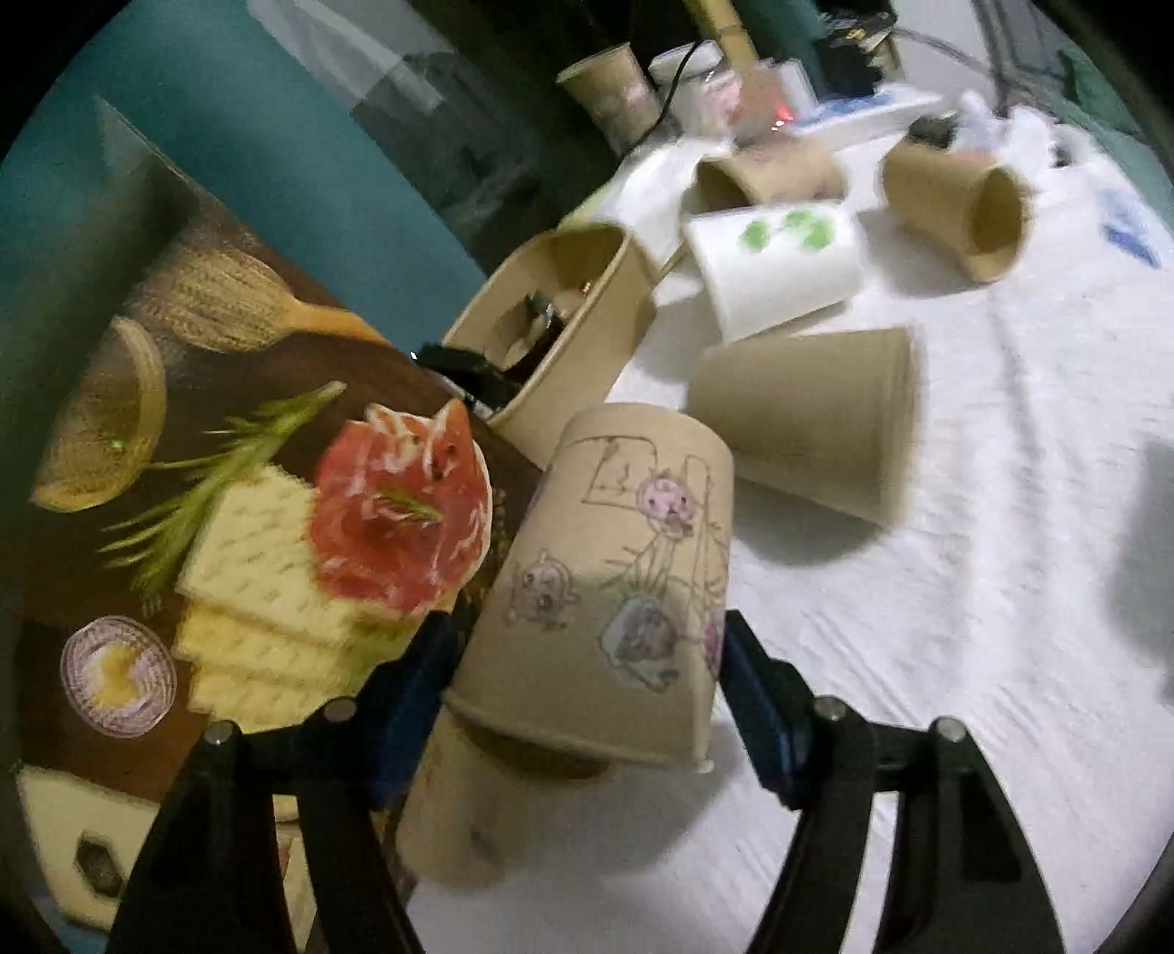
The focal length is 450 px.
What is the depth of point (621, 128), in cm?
31.5
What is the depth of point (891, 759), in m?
0.060
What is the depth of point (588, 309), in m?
0.229
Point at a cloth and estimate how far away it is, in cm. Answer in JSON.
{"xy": [679, 859], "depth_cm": 13.7}
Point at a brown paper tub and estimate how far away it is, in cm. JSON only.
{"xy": [609, 323], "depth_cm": 24.9}
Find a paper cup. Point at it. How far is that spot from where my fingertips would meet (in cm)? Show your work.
Where the fingertips would meet: at (580, 618), depth: about 13.1 cm
Paper cup: at (593, 654), depth: about 8.9 cm
Forward = object depth - fingertip depth = 8.9 - 13.1 = -4.2 cm
Right of the fingertips: about 0.3 cm
Down from the fingertips: about -0.4 cm
Total distance = sqrt(forward^2 + right^2 + down^2) = sqrt((-4.2)^2 + 0.3^2 + (-0.4)^2) = 4.2 cm
